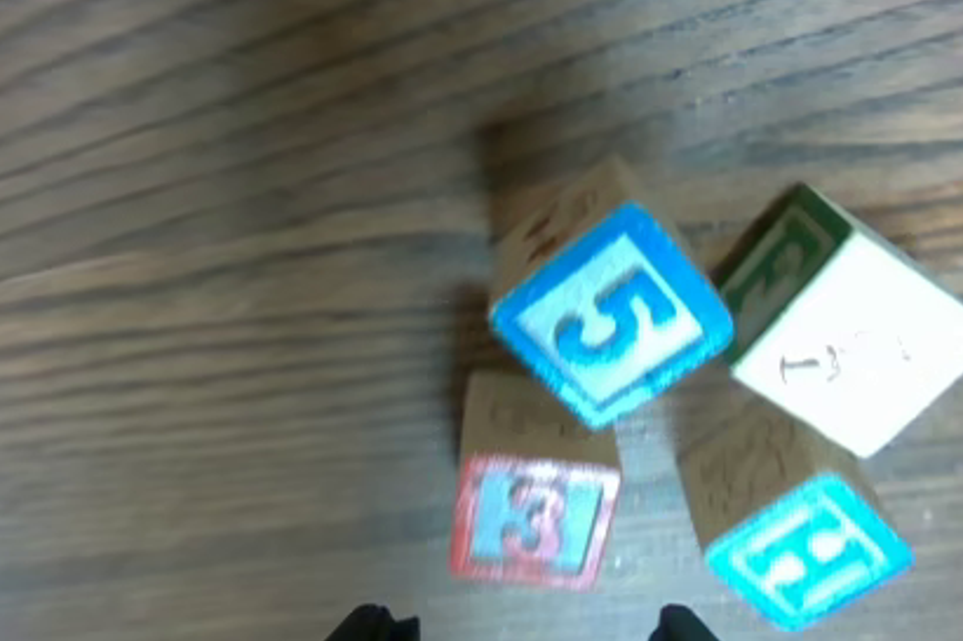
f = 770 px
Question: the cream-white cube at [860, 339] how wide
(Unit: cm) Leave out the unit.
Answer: 4.0

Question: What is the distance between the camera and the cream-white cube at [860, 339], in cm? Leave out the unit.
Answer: 12.3

